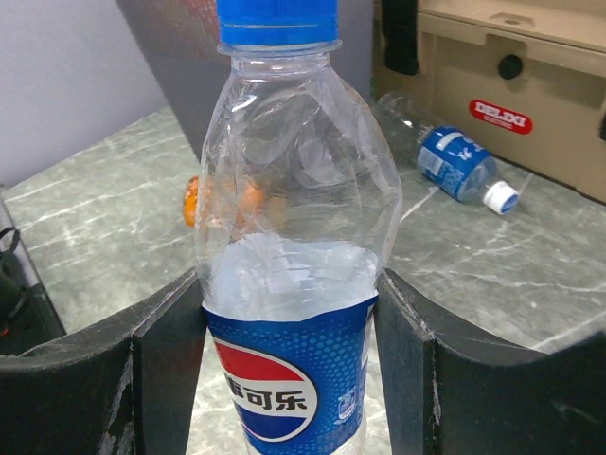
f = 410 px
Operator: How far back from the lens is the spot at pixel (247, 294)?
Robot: ~11.4 centimeters
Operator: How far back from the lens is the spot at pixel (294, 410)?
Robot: ~13.0 centimeters
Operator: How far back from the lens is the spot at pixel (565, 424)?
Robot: ~4.3 centimeters
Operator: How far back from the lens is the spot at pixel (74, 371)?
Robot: ~6.4 centimeters
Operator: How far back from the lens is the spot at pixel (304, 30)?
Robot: ~9.6 centimeters
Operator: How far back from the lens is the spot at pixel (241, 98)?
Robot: ~10.3 centimeters
